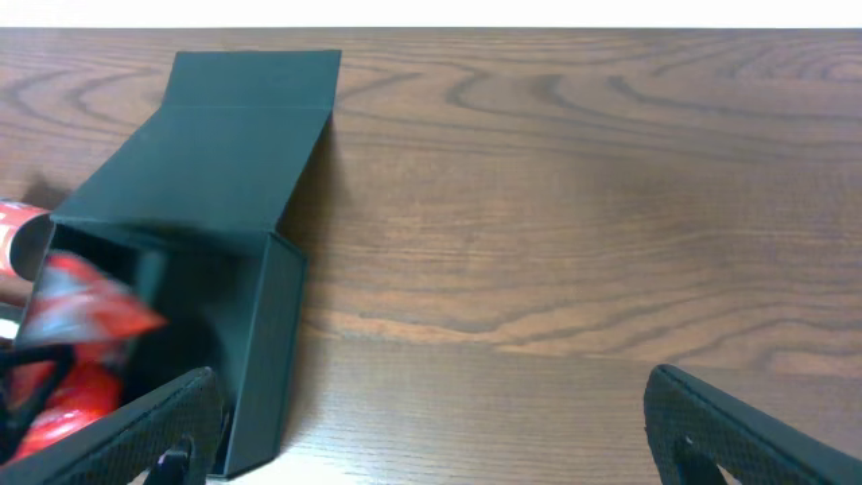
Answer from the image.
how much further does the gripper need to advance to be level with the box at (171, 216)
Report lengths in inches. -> Around 10.4 inches to go.
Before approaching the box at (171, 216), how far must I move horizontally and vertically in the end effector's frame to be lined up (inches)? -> Move 8.4 inches to the left and 2.4 inches down.
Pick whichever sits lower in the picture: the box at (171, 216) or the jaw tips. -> In the picture, the jaw tips appear lower than the box at (171, 216).
